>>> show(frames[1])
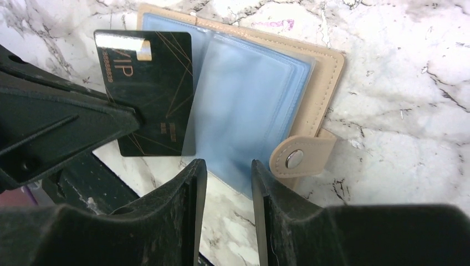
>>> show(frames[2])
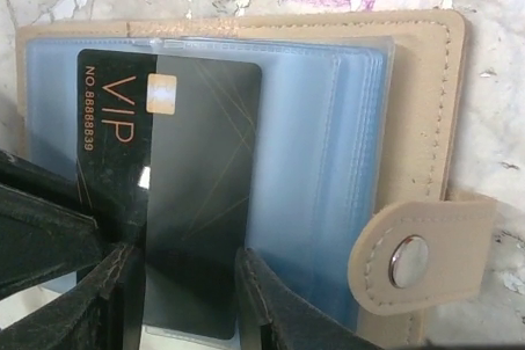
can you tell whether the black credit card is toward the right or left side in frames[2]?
Left.
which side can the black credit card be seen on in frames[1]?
Left.
